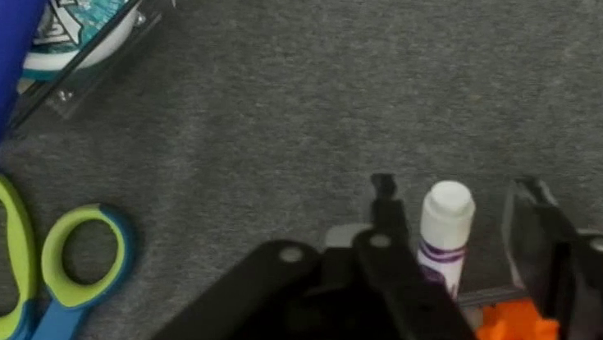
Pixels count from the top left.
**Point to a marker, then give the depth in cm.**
x=447, y=225, 17.6 cm

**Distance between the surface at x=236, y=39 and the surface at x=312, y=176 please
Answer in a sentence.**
They're about 8.0 cm apart.

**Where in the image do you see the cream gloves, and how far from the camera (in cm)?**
No cream gloves in view, so I can't say.

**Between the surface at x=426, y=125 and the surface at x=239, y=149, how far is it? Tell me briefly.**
9.7 cm or so.

